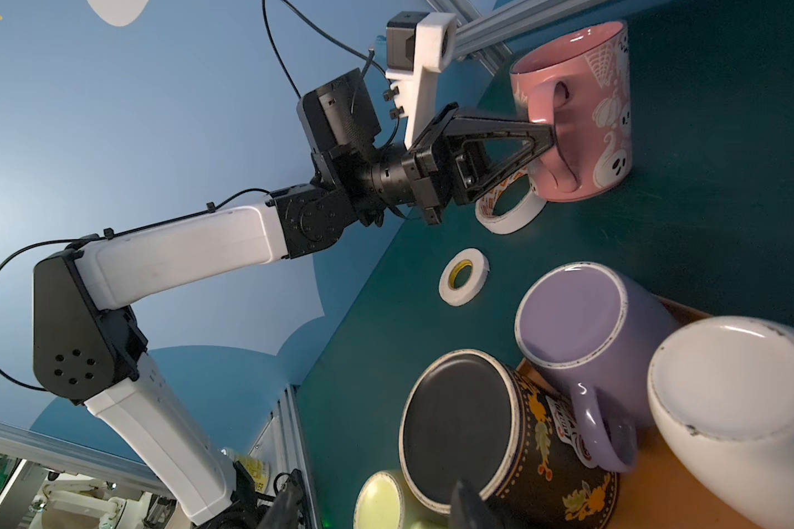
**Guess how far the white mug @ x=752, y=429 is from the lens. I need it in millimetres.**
Approximately 144 mm.

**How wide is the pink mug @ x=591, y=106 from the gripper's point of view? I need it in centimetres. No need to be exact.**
Approximately 8 cm.

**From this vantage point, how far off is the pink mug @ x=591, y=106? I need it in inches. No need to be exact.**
Approximately 12 in.

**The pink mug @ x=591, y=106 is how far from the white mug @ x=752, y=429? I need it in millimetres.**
Approximately 244 mm.

